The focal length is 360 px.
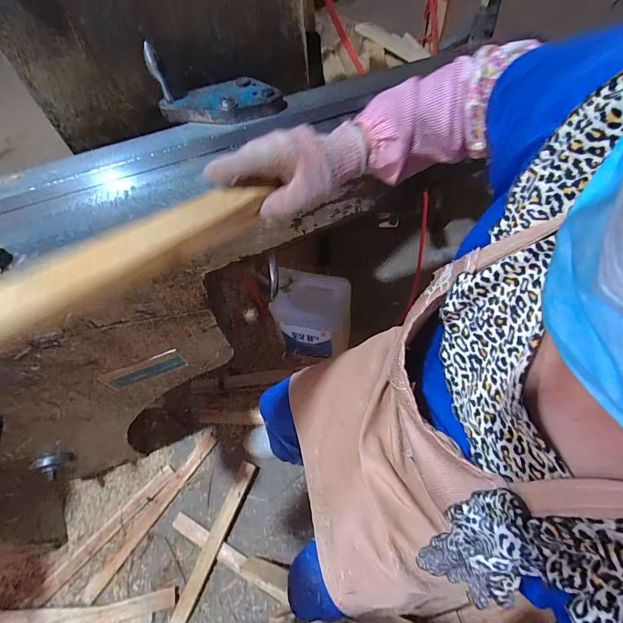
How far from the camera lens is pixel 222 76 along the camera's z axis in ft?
2.047

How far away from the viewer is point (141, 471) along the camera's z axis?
1074 mm

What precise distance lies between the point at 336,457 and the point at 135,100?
69.8cm

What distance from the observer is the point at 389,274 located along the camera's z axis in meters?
1.392

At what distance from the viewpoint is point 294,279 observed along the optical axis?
1012 millimetres

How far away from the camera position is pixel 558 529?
192mm

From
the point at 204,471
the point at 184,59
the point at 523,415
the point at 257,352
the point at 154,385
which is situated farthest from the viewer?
the point at 257,352

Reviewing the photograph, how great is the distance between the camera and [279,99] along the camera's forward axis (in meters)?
0.552

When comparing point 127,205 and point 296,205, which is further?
point 127,205

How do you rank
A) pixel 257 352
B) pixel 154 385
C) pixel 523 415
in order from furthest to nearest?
1. pixel 257 352
2. pixel 154 385
3. pixel 523 415

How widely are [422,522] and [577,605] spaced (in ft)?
1.327

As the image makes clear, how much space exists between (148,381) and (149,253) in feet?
1.751

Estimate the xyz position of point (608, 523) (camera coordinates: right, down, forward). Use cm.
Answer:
(14.5, 10.3, 17.4)

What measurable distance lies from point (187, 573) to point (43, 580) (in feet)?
1.242

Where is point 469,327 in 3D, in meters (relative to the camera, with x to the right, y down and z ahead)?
(0.121, 0.012, 0.275)

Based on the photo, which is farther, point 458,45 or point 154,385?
point 458,45

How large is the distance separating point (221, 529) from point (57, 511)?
464mm

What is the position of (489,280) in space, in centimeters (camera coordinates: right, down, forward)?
(12.5, -2.2, 25.1)

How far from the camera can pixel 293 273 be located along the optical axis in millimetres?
1031

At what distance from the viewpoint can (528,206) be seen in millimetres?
240

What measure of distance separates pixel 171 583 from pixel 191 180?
3.253ft

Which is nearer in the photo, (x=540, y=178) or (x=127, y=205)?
(x=540, y=178)
